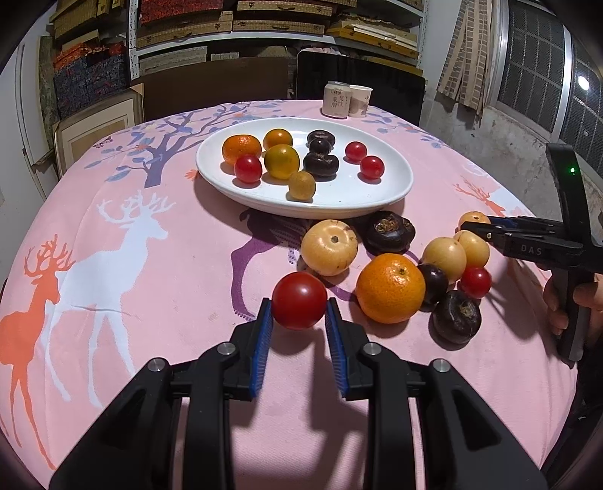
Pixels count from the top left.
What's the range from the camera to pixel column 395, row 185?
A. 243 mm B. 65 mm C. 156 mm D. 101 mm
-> A.
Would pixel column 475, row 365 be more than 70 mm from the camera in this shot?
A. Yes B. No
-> A.
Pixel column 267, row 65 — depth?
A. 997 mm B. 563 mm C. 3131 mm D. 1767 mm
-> A.
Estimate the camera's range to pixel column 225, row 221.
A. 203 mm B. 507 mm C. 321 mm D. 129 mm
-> A.
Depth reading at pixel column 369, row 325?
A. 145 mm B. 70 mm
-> A.
